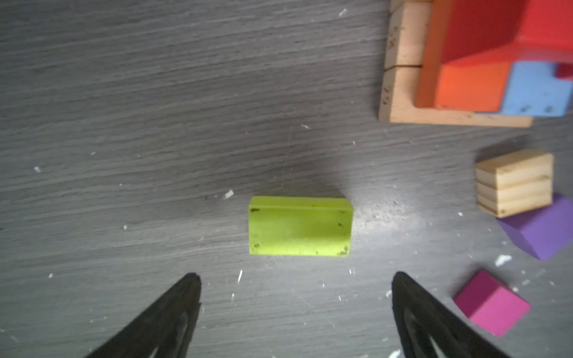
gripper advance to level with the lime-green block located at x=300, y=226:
2.9 centimetres
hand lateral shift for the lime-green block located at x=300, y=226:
0.6 centimetres to the right
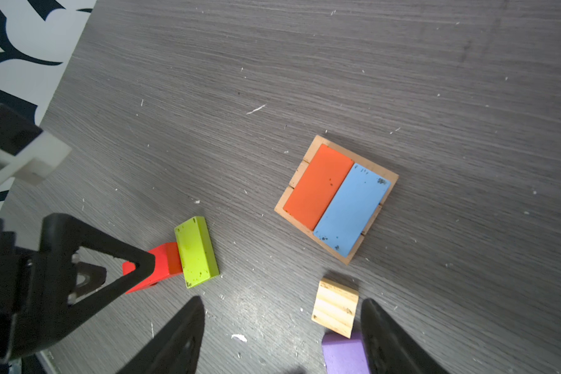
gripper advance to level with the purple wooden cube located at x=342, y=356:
2.1 centimetres
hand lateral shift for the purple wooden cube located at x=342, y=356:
4.4 centimetres to the right
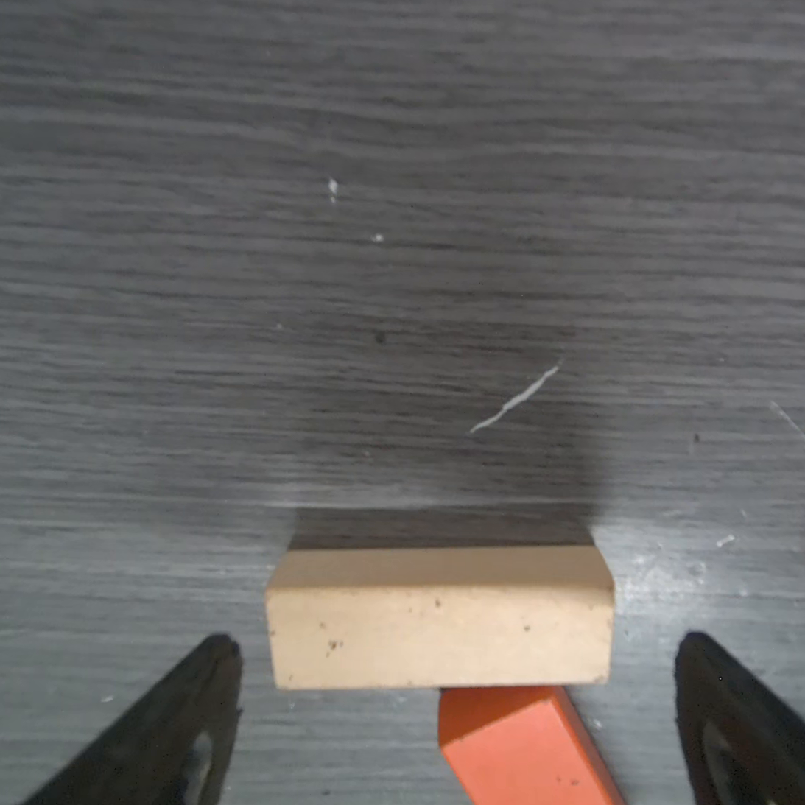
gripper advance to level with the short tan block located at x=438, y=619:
1.3 centimetres
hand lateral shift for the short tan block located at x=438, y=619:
0.1 centimetres to the left
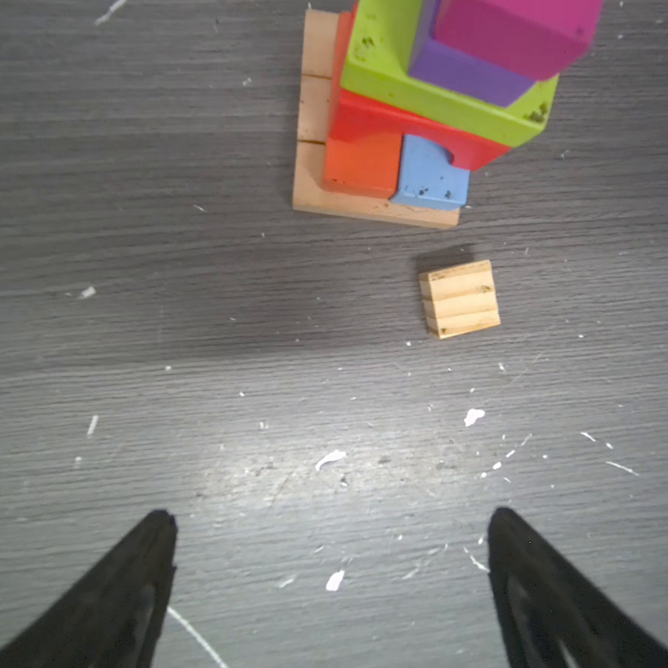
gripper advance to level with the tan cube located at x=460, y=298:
9.5 centimetres
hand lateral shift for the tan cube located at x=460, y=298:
6.4 centimetres to the right
